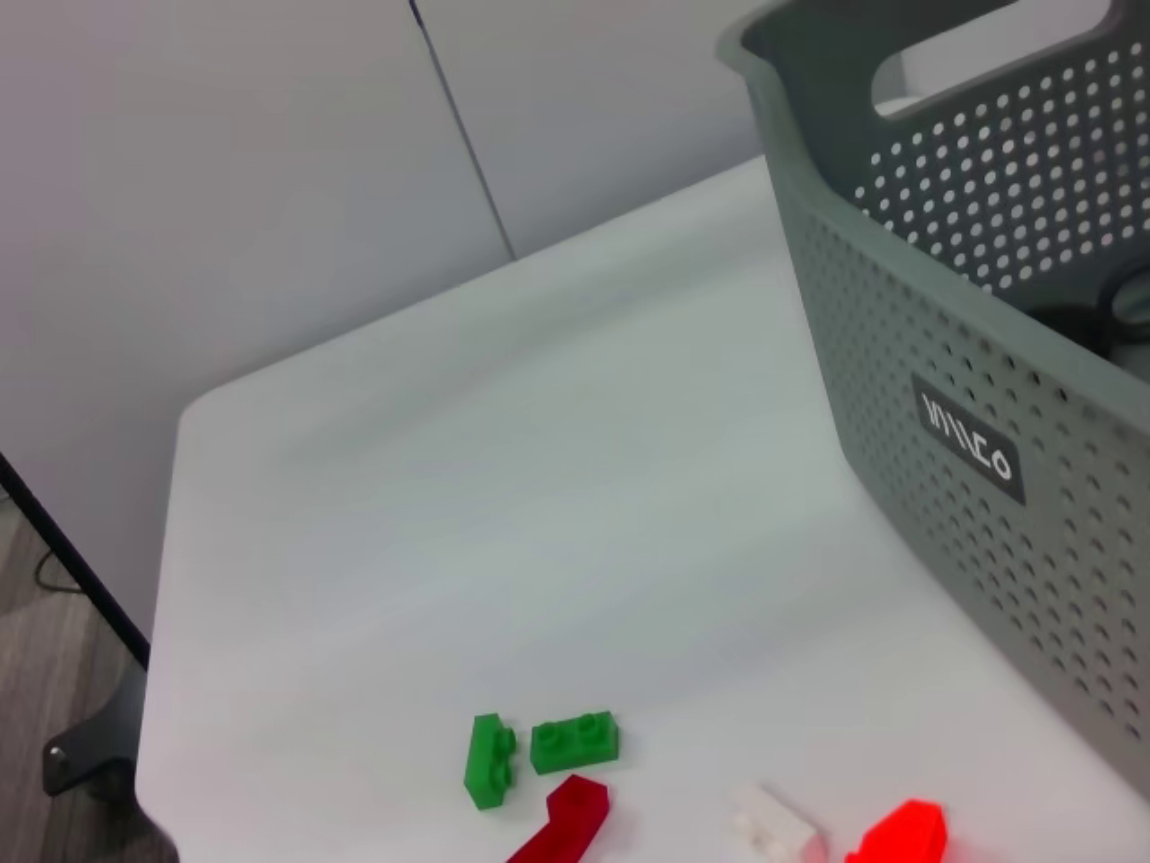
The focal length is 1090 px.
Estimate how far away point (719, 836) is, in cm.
35.9
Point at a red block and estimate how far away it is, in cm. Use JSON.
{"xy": [911, 835], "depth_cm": 32.3}
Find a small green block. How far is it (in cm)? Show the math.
Location: (568, 745)
Edge pixels: (530, 752), (618, 733)
Size in the image = √((618 - 530)² + (752 - 733)²) = 90 px
Physical size ≈ 3.3 cm
Depth = focal length × physical size / size in the image = 1090 × 3.3 / 90 = 40.0 cm
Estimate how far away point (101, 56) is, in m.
0.695
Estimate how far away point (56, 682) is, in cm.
184.0
